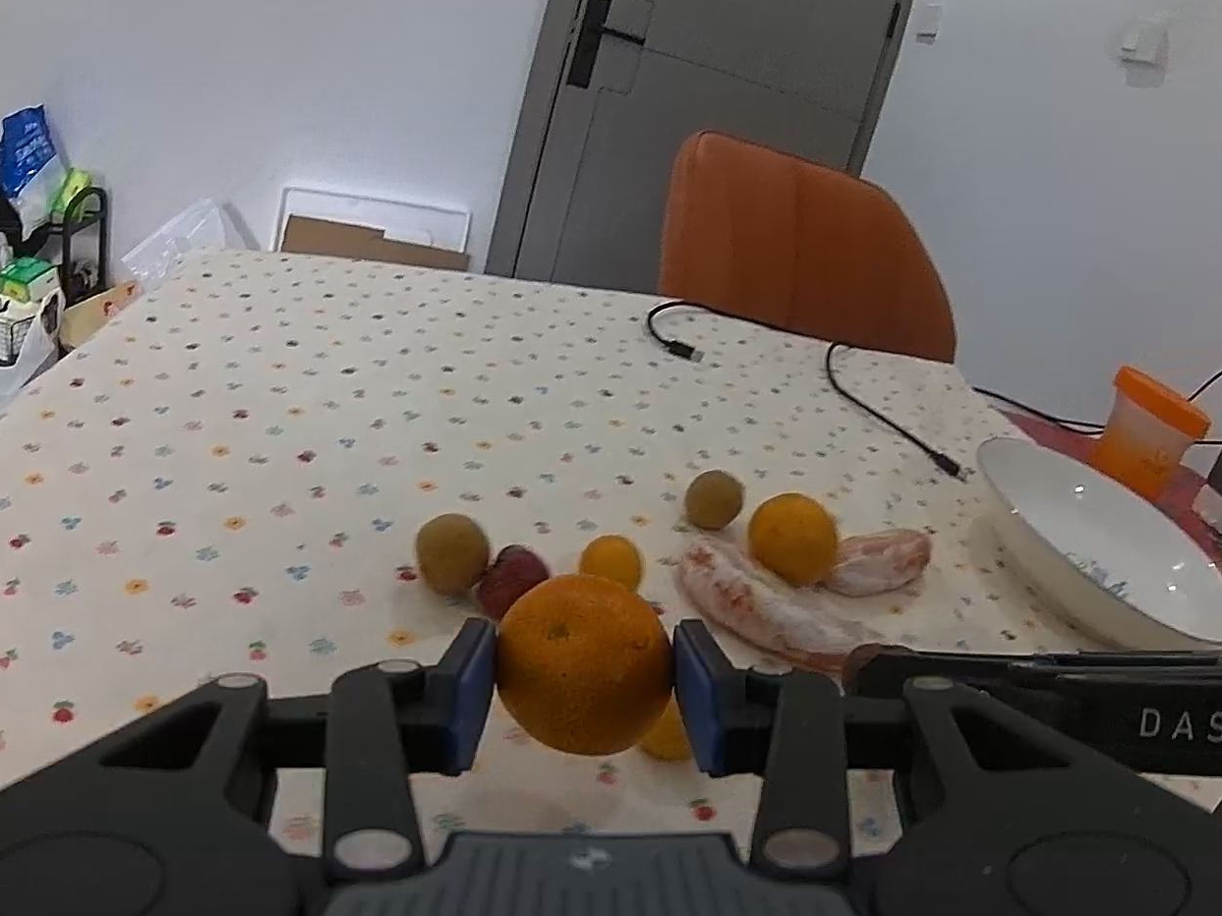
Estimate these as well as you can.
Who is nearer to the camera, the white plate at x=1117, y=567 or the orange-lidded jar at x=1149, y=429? the white plate
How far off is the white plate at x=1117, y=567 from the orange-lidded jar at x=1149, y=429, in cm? ~18.5cm
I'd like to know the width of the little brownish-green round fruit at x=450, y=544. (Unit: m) ~0.025m
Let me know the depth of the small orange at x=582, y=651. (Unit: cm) ~14.0cm
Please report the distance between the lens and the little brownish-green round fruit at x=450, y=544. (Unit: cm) ~23.0cm
